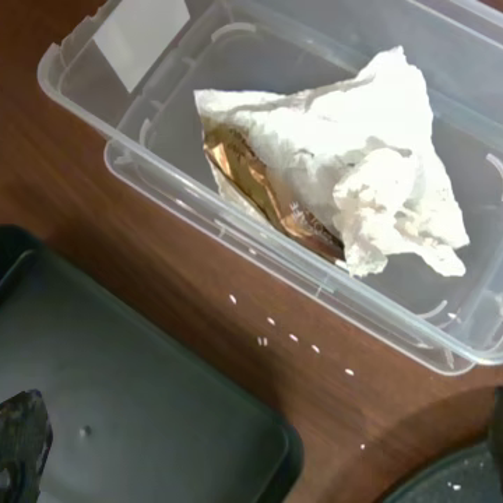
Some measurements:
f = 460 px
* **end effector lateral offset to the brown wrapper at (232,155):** Left: 2.9 centimetres.
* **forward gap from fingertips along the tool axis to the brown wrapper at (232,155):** 26.4 centimetres.
